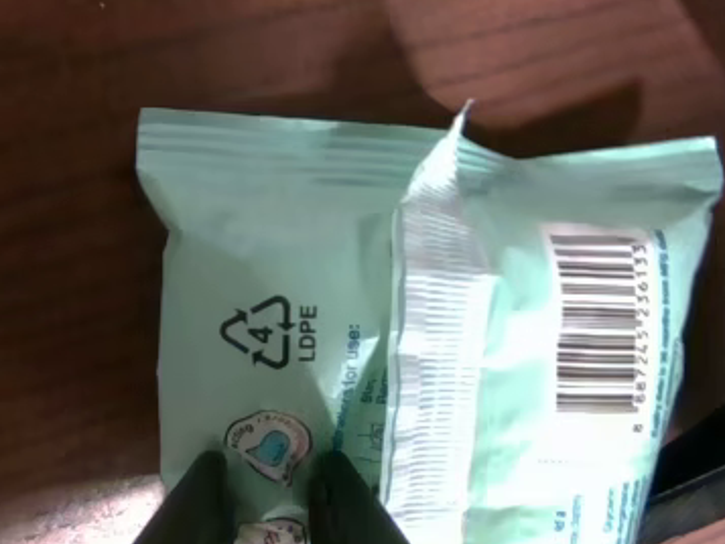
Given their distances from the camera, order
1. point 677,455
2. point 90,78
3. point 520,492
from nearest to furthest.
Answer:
point 90,78, point 520,492, point 677,455

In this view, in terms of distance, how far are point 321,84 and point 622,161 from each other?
2.13 inches

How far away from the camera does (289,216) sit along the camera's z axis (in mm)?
90

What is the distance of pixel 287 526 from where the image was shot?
0.086m

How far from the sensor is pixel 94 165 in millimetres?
84

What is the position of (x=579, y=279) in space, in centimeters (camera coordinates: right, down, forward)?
(3.1, 0.1, 10.1)

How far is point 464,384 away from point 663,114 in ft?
0.223

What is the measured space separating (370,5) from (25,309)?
0.215 ft

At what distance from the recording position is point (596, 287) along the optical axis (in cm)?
10.1

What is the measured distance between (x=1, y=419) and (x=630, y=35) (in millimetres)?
119

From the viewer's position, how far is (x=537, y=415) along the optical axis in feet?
0.329

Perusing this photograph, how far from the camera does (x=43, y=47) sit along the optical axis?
7.7 cm

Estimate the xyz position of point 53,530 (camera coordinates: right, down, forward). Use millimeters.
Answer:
(-46, 39, 93)

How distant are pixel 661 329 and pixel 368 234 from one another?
47 mm

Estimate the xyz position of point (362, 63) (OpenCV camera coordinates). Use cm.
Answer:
(0.0, -3.1, 9.8)

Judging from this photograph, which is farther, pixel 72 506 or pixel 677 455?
pixel 677 455

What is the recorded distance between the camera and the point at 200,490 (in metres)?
0.078

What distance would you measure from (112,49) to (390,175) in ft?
0.140

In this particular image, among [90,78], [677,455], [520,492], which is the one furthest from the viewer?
[677,455]

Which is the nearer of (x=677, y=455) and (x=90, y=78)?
(x=90, y=78)

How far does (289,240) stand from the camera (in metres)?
0.089

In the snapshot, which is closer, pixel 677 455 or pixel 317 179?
pixel 317 179

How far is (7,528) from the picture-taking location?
9.0 centimetres
